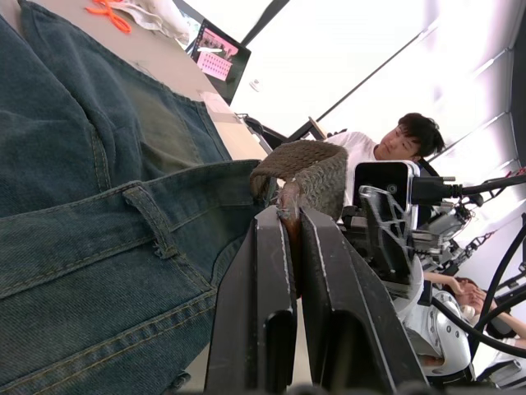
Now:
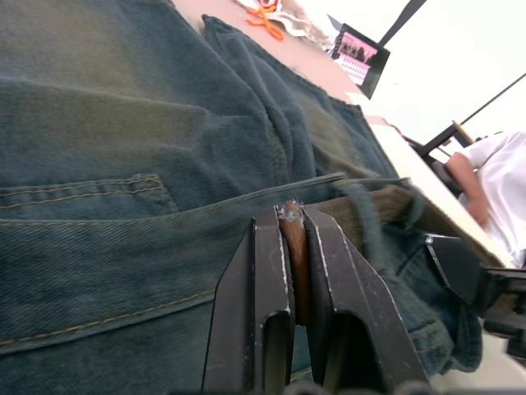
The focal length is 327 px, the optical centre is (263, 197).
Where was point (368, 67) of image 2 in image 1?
[230, 64]
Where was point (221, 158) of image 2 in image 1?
[29, 164]
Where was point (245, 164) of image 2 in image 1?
[58, 169]
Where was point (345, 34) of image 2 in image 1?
[205, 30]
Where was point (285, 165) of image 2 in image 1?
[107, 168]
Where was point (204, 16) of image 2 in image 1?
[21, 2]
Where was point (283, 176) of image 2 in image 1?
[104, 178]
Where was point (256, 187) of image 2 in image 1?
[69, 190]
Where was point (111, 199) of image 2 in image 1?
out of view
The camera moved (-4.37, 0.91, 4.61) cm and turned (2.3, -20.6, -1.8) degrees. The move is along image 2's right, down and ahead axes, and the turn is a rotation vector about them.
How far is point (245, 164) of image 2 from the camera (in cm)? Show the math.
Same point in image 1: (58, 169)
Lens distortion: small
With the camera's turn undone = (58, 169) rotated by (-2.3, 20.6, 1.8) degrees = (197, 181)
Parallax in x = 197 - 245 = -48 px
Pixels from centre = 197 - 263 = -66 px
Depth = (focal length * move right - pixels from centre * move ahead) / parallax = (327 * (-4.37) - (-66) * 4.61) / (-48) = (-1428.99 - (-304.26)) / (-48) = -1124.73 / (-48) = 23.4 cm
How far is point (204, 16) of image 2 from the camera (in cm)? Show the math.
Same point in image 1: (21, 2)
Lens distortion: small
With the camera's turn undone = (21, 2) rotated by (-2.3, 20.6, 1.8) degrees = (177, 44)
Parallax in y = 44 - 16 = 28 px
Pixels from centre = 44 - 197 = -153 px
Depth = (focal length * move down - pixels from centre * move ahead) / parallax = (327 * 0.91 - (-153) * 4.61) / 28 = (297.57 - (-705.33)) / 28 = 1002.9 / 28 = 35.8 cm
